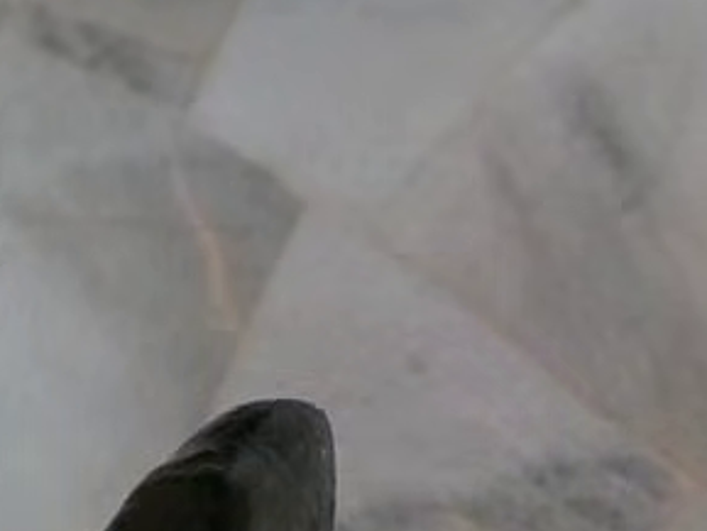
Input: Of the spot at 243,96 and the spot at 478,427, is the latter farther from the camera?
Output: No
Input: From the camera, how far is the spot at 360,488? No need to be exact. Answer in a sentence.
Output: Judging by eye, the spot at 360,488 is 0.69 metres from the camera.
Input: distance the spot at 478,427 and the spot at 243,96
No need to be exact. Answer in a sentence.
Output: distance from the spot at 478,427 to the spot at 243,96 is roughly 0.34 metres
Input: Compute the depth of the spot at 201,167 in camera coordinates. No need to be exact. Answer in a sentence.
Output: From the lens, the spot at 201,167 is about 0.82 metres away.
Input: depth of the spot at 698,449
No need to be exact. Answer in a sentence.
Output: The z-distance from the camera to the spot at 698,449 is 0.66 metres.
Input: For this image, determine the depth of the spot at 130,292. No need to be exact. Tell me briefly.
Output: The spot at 130,292 sits 0.79 metres from the camera.
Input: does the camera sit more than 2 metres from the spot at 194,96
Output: No
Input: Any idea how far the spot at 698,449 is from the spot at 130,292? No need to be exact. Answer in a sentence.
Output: Going straight from the spot at 698,449 to the spot at 130,292 covers 0.44 metres.
